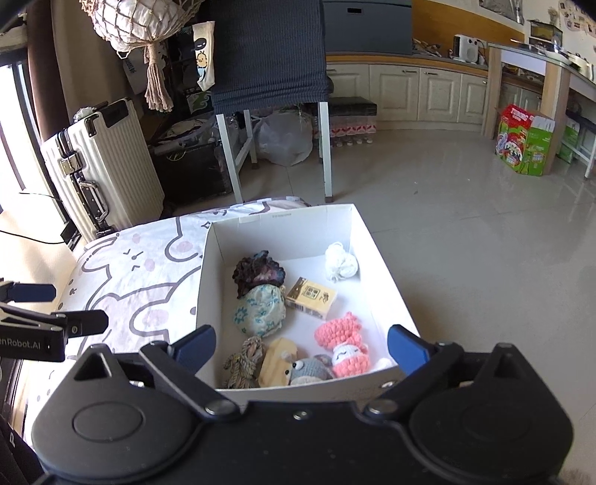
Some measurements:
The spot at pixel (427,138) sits 145.4 cm from the camera.
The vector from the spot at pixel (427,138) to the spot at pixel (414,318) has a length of 129.9 cm.
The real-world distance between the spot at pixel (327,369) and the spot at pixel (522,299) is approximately 64.7 cm.
